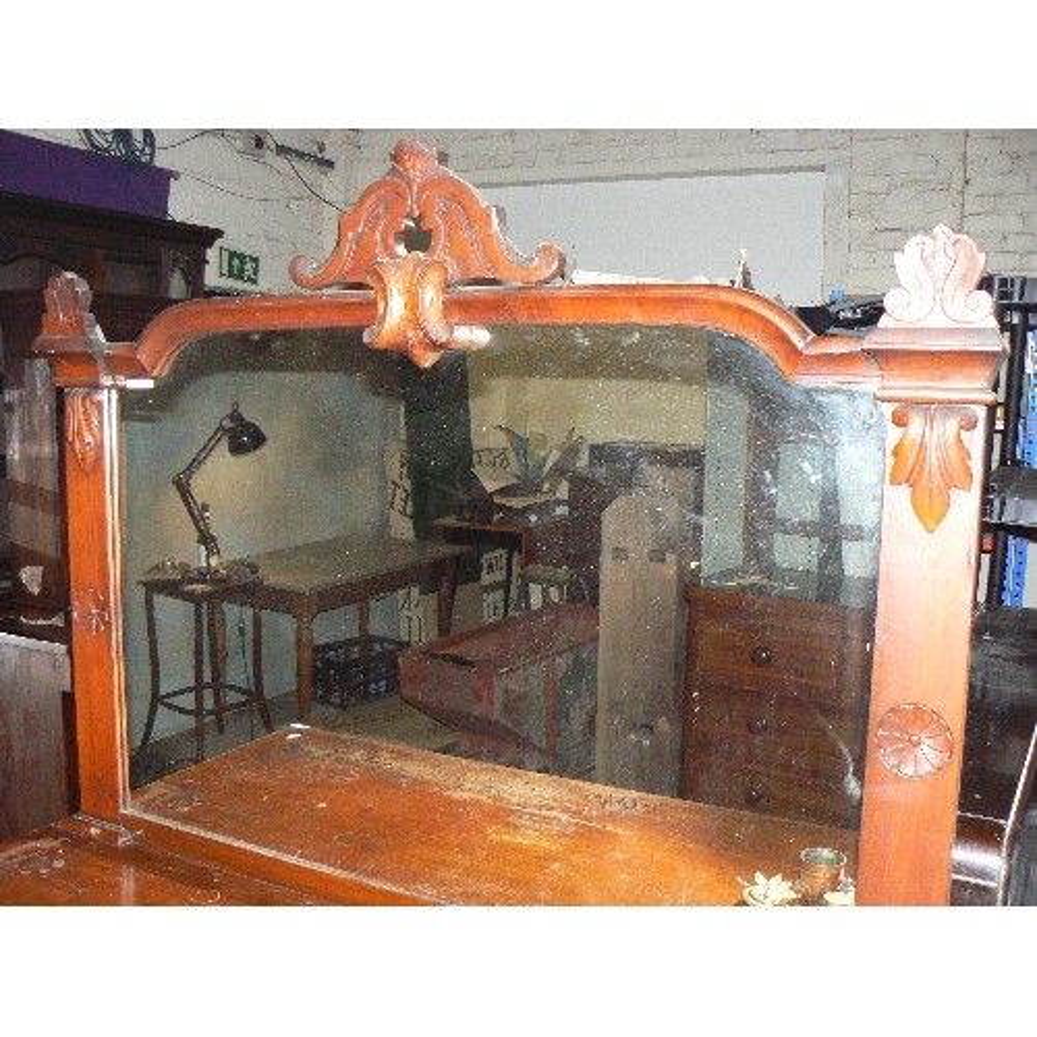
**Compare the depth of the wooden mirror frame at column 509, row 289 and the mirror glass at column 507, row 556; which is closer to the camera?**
wooden mirror frame

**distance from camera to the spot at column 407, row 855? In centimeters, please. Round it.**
224

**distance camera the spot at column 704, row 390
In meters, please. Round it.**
2.45

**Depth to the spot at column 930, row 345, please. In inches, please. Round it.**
71

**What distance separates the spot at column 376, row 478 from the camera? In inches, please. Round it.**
112

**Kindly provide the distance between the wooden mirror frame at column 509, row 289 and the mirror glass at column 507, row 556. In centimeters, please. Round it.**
78

